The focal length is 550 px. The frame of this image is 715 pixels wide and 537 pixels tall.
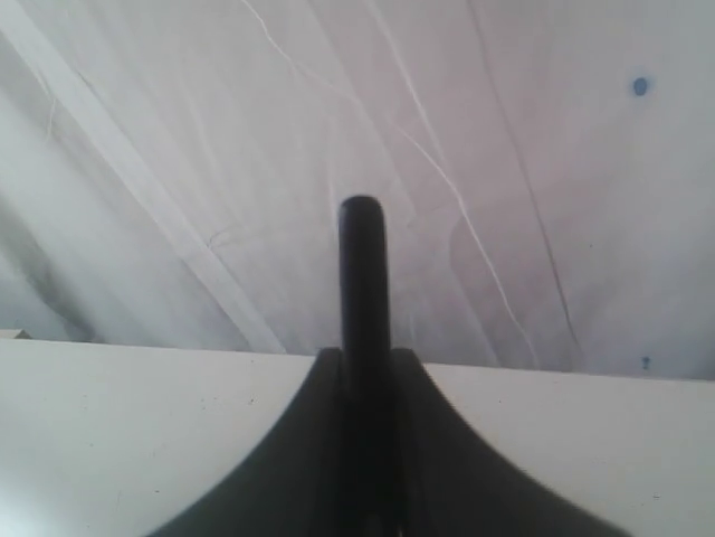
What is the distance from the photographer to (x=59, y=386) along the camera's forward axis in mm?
633

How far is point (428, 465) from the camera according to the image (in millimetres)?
74

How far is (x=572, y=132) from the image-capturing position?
0.350 metres

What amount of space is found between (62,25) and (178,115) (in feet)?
0.421

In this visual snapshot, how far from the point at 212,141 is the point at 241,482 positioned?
1.532ft

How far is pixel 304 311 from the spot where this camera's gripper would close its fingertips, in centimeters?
50.4

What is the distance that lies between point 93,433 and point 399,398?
0.527 meters

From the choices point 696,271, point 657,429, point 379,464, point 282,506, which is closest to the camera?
point 282,506

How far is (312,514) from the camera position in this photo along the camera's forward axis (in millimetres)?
64

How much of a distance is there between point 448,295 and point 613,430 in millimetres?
206

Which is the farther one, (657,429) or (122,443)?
(122,443)

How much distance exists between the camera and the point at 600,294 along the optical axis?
42.3cm

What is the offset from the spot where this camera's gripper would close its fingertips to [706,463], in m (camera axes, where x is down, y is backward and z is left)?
(0.076, -0.158, -0.174)

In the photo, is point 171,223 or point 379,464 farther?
point 171,223

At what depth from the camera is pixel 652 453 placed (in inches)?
11.50

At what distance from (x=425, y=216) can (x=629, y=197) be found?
0.497ft

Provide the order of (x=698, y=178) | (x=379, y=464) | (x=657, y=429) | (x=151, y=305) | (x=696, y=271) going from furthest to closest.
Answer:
1. (x=151, y=305)
2. (x=696, y=271)
3. (x=698, y=178)
4. (x=657, y=429)
5. (x=379, y=464)

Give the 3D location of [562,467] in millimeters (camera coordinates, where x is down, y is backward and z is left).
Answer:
(122, -307, -114)

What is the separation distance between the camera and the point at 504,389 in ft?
1.197

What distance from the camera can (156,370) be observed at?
570mm

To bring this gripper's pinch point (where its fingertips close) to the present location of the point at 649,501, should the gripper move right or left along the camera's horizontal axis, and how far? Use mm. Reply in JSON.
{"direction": "right", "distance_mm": 144}

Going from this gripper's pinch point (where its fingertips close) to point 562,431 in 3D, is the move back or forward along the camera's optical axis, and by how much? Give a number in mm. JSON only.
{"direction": "forward", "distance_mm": 204}

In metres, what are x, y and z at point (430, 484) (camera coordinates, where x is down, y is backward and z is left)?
(0.030, -0.069, -0.009)

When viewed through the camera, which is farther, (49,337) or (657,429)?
(49,337)

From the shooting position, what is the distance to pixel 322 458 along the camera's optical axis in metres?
0.078

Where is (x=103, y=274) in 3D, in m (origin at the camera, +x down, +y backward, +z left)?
(0.043, -0.800, 0.365)

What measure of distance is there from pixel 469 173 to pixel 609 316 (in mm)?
158
